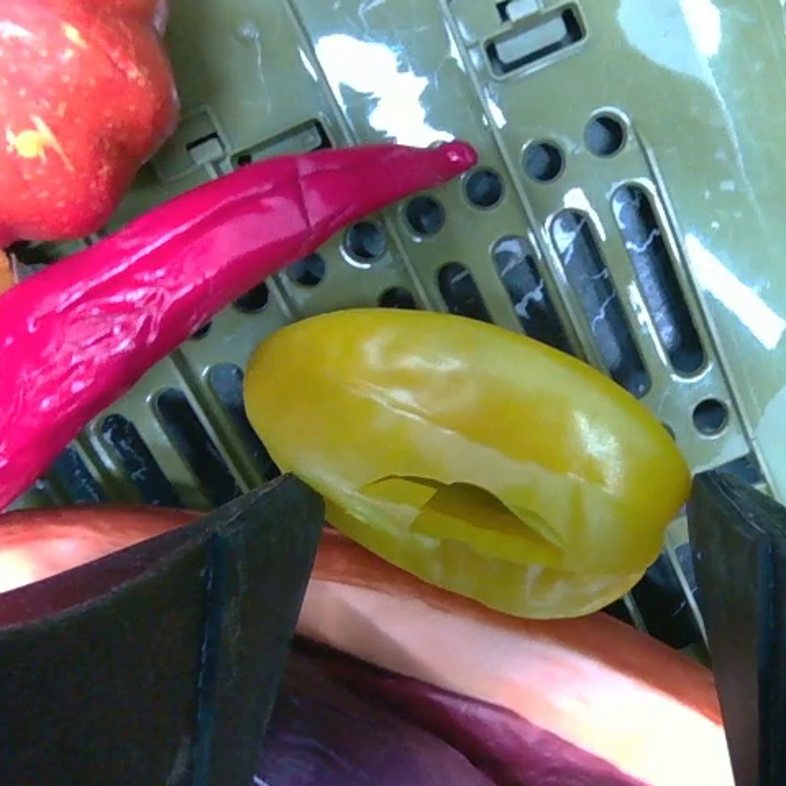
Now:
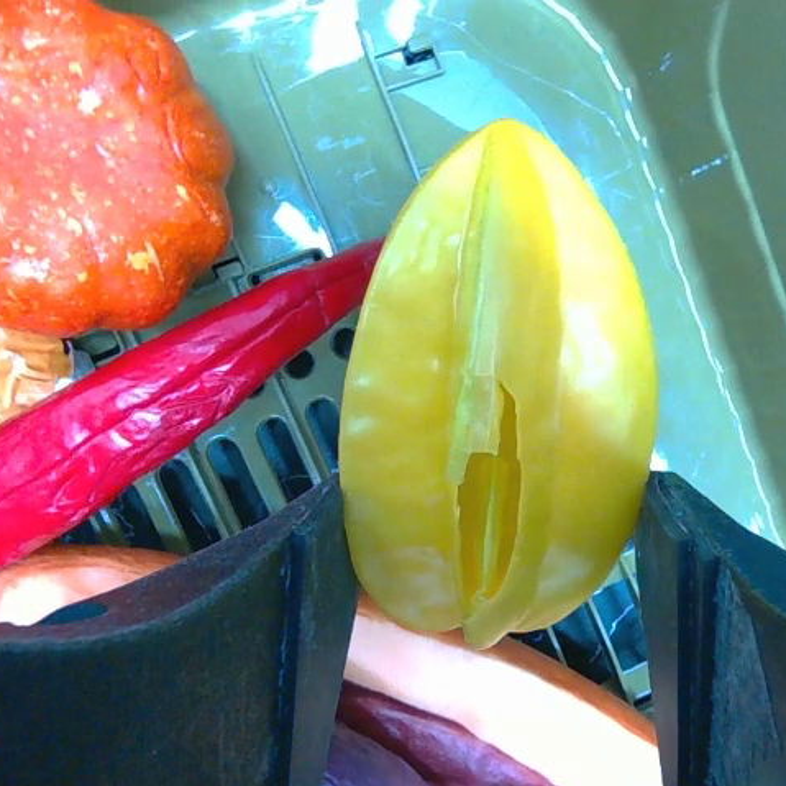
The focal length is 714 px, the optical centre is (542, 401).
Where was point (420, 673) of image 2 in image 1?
[461, 656]
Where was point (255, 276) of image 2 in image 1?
[243, 157]
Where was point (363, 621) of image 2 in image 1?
[382, 598]
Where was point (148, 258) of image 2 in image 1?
[41, 139]
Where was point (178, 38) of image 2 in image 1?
out of view
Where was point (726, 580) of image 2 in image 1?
on the gripper
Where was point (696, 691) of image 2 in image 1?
on the gripper
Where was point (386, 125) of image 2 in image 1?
out of view
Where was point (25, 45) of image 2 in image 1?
out of view
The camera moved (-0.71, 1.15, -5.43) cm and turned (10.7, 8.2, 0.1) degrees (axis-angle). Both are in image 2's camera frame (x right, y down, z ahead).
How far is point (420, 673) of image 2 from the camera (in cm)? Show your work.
Match in image 1: (461, 656)
Lens distortion: small
Corrected for the turn = (461, 656) rotated by (-10.7, -8.2, -0.1) degrees = (343, 830)
Disparity in y = 830 - 673 = 157 px
Pixels from centre = 830 - 401 = 429 px
Depth = (focal length × move down - pixels from centre × move ahead) / disparity = (714 × 1.15 - 429 × (-5.43)) / 157 = (821.1 - (-2329.47)) / 157 = 3150.57 / 157 = 20.1 cm
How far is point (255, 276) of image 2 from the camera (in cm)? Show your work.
Match in image 1: (243, 157)
Lens distortion: small
Corrected for the turn = (243, 157) rotated by (-10.7, -8.2, -0.1) degrees = (131, 287)
Disparity in x = 131 - 255 = -124 px
Pixels from centre = 131 - 542 = -411 px
Depth = (focal length × move right - pixels from centre × move ahead) / disparity = (714 × (-0.71) - (-411) × (-5.43)) / (-124) = (-506.94 - 2231.73) / (-124) = -2738.67 / (-124) = 22.1 cm
